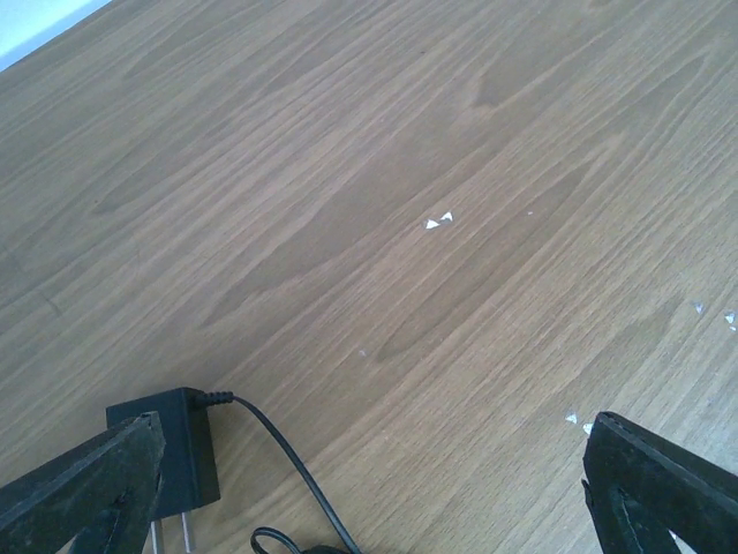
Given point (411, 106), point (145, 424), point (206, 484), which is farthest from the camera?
point (411, 106)

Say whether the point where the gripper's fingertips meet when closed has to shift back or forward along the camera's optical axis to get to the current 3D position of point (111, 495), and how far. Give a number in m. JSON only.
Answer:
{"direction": "back", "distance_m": 0.018}

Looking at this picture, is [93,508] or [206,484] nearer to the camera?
[93,508]

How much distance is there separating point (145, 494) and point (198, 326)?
5.55 inches

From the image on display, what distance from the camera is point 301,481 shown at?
19.9 cm

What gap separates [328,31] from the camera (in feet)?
0.926

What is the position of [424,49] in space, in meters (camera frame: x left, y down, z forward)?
(-0.035, -0.143, 0.276)

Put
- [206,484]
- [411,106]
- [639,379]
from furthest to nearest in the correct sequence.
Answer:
[411,106], [639,379], [206,484]

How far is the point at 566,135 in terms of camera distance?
0.254 metres

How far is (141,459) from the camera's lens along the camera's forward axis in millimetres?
87

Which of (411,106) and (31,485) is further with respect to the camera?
(411,106)

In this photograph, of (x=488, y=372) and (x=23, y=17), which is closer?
(x=488, y=372)

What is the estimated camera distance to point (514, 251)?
0.232 metres

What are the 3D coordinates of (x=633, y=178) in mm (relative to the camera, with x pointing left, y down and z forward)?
(-145, -56, 244)

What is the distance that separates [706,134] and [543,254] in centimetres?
12.4

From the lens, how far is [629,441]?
79mm

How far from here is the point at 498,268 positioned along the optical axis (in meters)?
0.229

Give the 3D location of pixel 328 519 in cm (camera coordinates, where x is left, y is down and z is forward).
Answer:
(1.7, 10.3, 19.4)

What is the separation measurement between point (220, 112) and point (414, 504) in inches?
9.19

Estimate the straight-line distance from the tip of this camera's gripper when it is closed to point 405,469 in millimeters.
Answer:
116

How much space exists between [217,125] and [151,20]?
0.321ft

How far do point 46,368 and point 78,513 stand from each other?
185 mm

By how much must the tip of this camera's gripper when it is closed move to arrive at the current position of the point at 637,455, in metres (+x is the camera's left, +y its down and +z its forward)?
(-0.045, -0.005, -0.020)

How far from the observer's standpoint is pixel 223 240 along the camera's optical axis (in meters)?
0.237

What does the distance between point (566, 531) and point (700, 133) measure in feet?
0.737

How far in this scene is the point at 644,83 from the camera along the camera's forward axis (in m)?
0.264

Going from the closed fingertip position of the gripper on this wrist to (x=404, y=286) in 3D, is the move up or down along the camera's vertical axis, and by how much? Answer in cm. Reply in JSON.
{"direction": "up", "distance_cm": 3.2}
